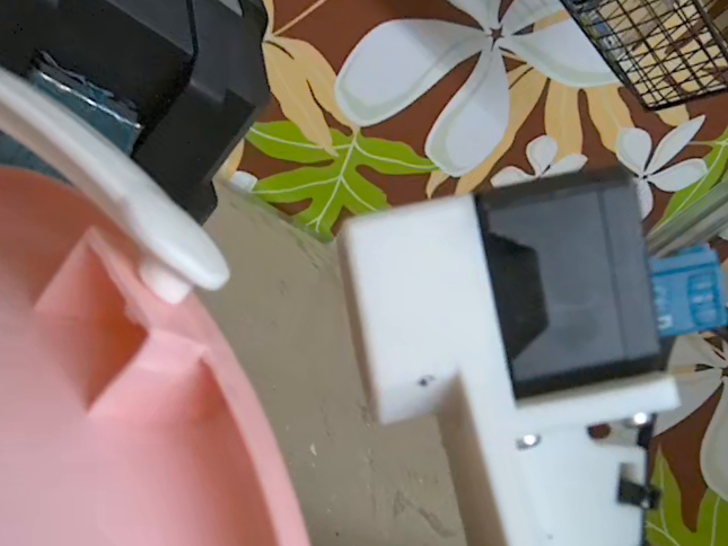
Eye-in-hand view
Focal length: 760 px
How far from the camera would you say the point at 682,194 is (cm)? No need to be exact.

Depth: 88 centimetres.

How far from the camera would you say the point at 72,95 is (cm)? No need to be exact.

Depth: 28 centimetres.

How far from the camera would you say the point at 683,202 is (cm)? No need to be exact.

Depth: 89 centimetres.

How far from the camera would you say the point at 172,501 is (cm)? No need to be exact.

Depth: 9 centimetres.

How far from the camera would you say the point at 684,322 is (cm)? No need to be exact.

Depth: 12 centimetres.

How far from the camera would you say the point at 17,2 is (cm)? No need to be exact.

Depth: 25 centimetres.

